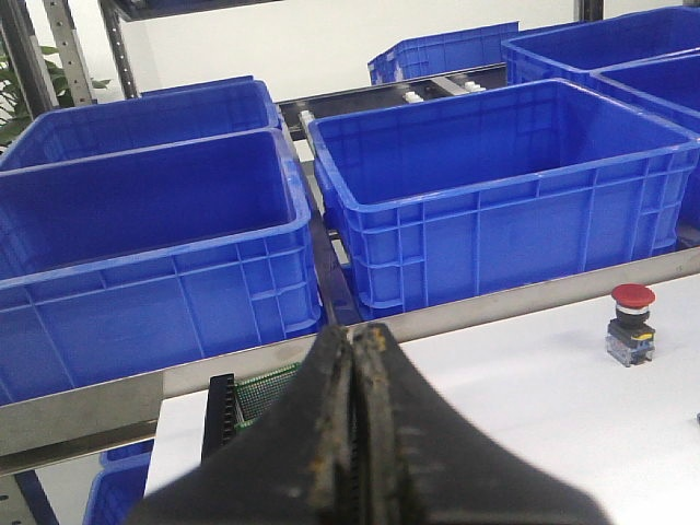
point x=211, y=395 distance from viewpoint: 45 cm
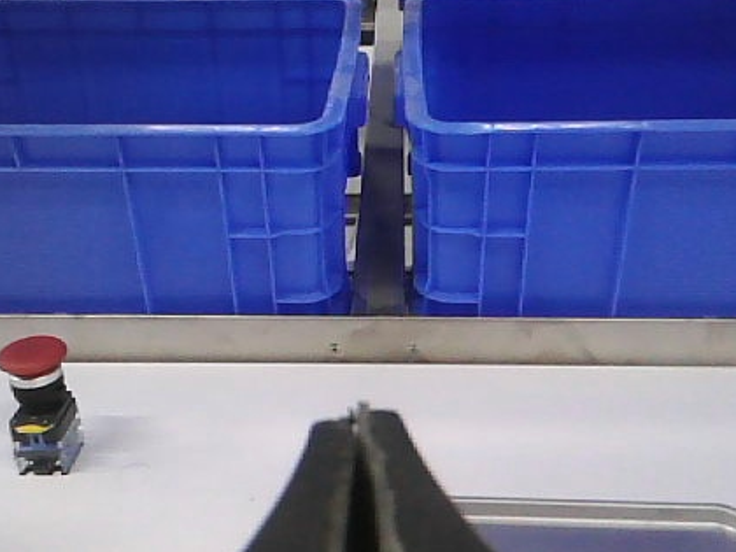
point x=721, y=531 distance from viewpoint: 45 cm
